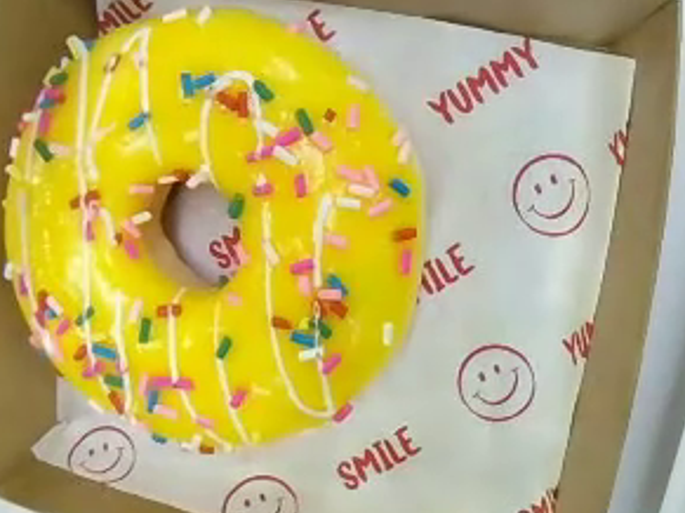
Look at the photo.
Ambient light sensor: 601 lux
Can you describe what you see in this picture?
A yellow-iced donut with white drizzle and colorful sprinkles sits in a cardboard box lined with white paper printed with red words and smiley faces.
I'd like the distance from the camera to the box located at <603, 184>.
17.8 centimeters
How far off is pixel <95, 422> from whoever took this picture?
21.5 centimeters
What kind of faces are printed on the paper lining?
Red smiley faces
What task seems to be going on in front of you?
Packing or serving a donut
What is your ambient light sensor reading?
My ambient light sensor reads 601 lux.
